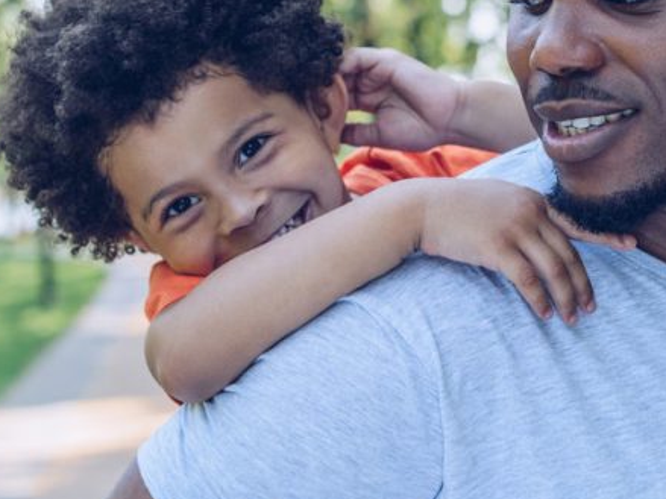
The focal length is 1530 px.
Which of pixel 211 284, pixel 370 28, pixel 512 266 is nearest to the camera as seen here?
pixel 512 266

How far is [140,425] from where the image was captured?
475 inches

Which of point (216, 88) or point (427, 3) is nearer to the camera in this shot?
point (216, 88)

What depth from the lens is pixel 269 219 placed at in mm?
2340

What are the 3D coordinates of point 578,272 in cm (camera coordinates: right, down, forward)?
(26, 2, 163)

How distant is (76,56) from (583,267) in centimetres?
88

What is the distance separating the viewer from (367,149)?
261 cm

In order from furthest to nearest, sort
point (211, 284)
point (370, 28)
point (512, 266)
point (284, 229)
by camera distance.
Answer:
point (370, 28) → point (284, 229) → point (211, 284) → point (512, 266)

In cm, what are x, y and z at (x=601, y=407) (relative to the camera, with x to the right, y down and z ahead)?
(27, 16, 156)

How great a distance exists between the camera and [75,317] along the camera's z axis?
23.1 metres

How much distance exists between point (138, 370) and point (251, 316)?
1396 cm

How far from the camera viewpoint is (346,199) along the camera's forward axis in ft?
8.06

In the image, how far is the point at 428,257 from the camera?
5.74 feet

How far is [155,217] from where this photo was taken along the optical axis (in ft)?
7.66

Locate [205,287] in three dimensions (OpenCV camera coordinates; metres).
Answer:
(-0.16, 0.05, 2.00)

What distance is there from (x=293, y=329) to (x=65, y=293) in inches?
1073

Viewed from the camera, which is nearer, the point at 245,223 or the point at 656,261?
the point at 656,261

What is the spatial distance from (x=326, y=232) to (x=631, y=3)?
461 mm

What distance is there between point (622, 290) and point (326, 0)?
1098 mm

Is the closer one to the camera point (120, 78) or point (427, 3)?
point (120, 78)

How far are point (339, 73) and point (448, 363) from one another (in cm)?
111

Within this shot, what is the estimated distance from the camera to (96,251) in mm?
2597

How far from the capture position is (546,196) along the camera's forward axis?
181 cm
